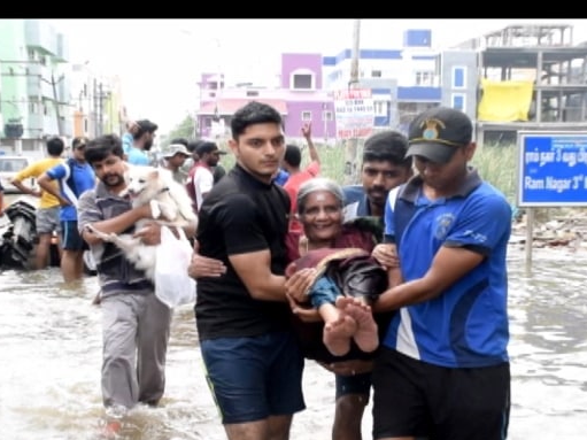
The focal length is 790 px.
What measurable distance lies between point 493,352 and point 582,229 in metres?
13.2

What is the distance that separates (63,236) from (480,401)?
7.85m

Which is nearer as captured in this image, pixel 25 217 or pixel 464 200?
pixel 464 200

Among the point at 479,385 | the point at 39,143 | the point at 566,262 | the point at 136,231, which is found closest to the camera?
the point at 479,385

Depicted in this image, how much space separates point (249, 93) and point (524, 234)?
38.5 metres

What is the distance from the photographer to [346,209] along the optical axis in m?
3.69

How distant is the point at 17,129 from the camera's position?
58588mm

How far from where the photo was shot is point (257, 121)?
3.32 m

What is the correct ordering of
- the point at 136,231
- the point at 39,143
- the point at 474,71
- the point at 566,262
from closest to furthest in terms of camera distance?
the point at 136,231 < the point at 566,262 < the point at 474,71 < the point at 39,143

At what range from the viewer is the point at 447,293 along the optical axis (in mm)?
2998

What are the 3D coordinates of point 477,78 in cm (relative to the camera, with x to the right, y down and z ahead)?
(1013, -778, 4372)

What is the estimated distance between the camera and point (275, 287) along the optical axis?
3164mm

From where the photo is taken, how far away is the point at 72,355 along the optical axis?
6662mm

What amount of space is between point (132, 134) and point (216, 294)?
6380 millimetres

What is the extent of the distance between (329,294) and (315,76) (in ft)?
185

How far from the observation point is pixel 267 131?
3316mm

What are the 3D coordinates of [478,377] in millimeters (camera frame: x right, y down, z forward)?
(698, 594, 2975)

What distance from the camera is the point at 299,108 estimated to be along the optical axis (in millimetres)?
51910

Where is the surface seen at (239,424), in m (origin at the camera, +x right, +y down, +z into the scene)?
(-0.22, 0.84, 3.24)

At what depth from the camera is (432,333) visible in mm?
3045

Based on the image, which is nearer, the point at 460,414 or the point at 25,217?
the point at 460,414

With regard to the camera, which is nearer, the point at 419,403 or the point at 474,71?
the point at 419,403

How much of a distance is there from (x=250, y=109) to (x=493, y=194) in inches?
41.9
